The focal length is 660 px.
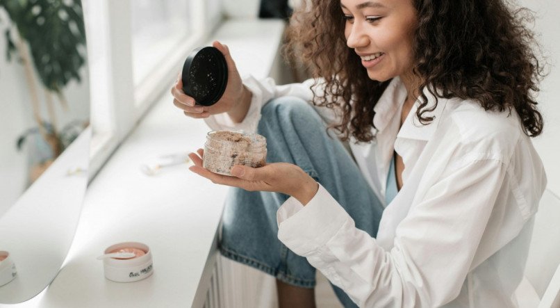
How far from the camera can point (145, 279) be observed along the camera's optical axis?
1041 millimetres

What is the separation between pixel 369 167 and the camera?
150cm

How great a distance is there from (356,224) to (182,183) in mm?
395

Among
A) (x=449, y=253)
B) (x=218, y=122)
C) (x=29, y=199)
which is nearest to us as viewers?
(x=29, y=199)

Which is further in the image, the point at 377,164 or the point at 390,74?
the point at 377,164

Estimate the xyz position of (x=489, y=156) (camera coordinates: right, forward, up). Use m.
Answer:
(0.32, 1.01, 0.00)

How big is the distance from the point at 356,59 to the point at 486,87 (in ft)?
1.25

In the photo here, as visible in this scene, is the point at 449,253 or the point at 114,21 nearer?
the point at 449,253

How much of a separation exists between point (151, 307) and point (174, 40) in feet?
5.73

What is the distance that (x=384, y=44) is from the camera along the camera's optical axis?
113cm

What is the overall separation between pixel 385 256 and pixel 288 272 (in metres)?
0.39

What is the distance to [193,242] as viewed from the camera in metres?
1.19

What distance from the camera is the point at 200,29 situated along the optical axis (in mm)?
2836

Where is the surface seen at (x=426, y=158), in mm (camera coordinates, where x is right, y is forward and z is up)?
(253, 1137, -8)

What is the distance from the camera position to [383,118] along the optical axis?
1.38 metres

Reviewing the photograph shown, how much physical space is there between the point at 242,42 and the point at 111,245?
181cm

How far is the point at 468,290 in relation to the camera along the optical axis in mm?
1144

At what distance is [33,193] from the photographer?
878 mm

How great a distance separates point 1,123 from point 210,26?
2.23 meters

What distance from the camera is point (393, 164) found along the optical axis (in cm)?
141

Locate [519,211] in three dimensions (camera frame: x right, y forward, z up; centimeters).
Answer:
(39, 108, -9)

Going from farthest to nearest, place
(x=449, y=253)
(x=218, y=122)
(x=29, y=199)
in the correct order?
(x=218, y=122) > (x=449, y=253) > (x=29, y=199)
